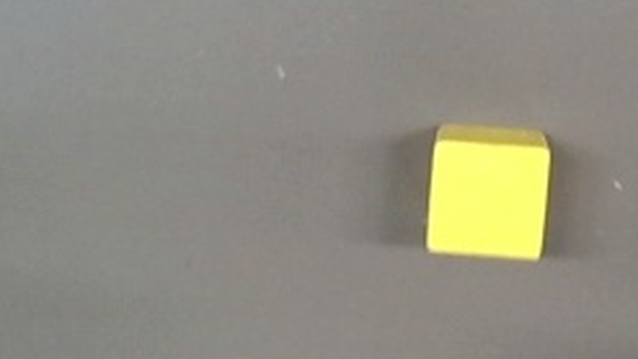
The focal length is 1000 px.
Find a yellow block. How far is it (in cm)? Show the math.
Location: (489, 187)
Opposite edges: (432, 187), (546, 195)
Span in the image = √((546 − 432)² + (195 − 187)²) = 114 px
Actual span ≈ 4.7 cm
Depth = focal length × actual span / span in the image = 1000 × 4.7 / 114 = 41.2 cm
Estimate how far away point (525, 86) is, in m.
0.465
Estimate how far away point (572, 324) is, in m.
0.483
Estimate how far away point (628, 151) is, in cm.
46.7
